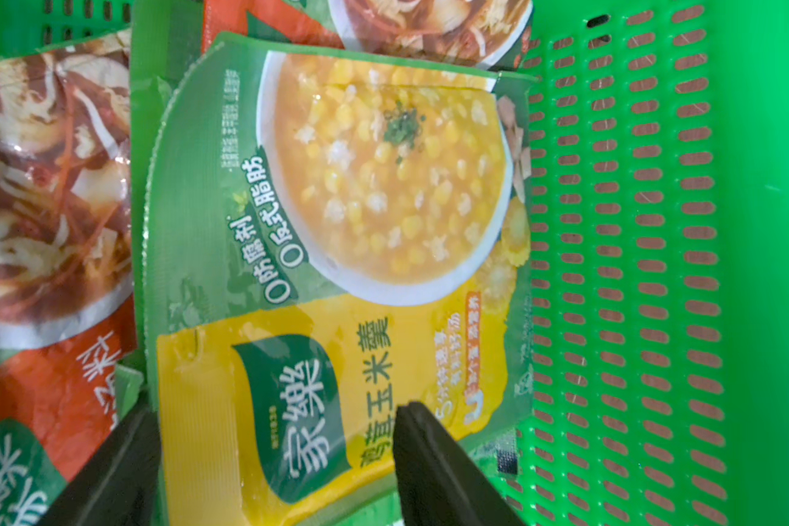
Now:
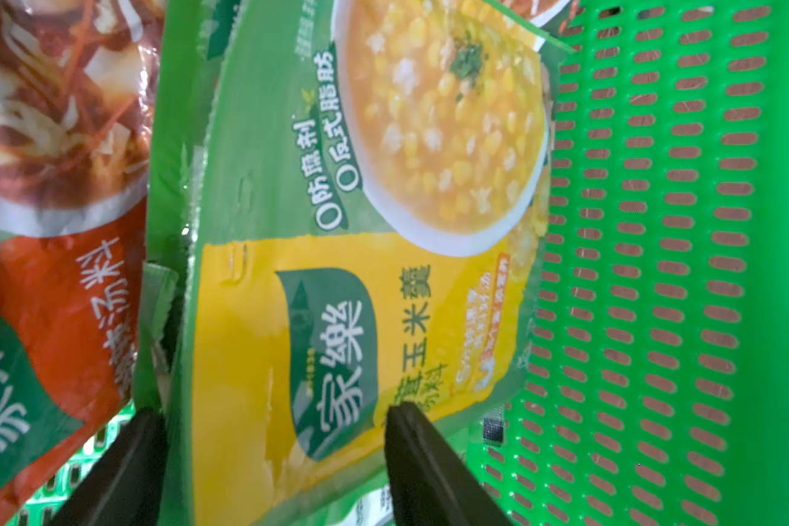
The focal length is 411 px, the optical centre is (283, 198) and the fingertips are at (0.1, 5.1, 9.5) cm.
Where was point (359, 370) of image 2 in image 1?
[323, 421]
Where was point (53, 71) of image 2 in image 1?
[44, 198]
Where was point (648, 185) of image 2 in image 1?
[619, 208]
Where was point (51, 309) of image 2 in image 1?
[59, 404]
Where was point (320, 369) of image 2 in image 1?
[283, 424]
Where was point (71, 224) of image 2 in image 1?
[68, 329]
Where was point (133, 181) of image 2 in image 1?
[122, 277]
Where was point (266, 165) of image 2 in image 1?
[207, 262]
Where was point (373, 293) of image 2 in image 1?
[330, 350]
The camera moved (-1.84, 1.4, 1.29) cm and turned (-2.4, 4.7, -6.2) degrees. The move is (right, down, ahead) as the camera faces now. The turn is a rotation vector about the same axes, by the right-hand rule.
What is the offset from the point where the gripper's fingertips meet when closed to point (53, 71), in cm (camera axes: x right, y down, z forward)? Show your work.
Same point in image 1: (44, 198)
Lens distortion: small, but non-square pixels can throw off triangulation
Depth ≈ 8.7 cm
Right of the camera ≈ -4.9 cm
Down from the camera ≈ -2.5 cm
Offset = (right, down, depth) - fingertips = (-4.9, -2.5, 8.7) - (0.1, 5.1, 9.5) = (-5.0, -7.6, -0.8) cm
Between the fingers? no
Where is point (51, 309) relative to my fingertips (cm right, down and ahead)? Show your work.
Same point in image 1: (59, 404)
Lens distortion: small, but non-square pixels can throw off triangulation
Depth ≈ 8.8 cm
Right of the camera ≈ -5.0 cm
Down from the camera ≈ 2.2 cm
Offset = (right, down, depth) - fingertips = (-5.0, 2.2, 8.8) - (0.1, 5.1, 9.5) = (-5.1, -2.9, -0.7) cm
Between the fingers? no
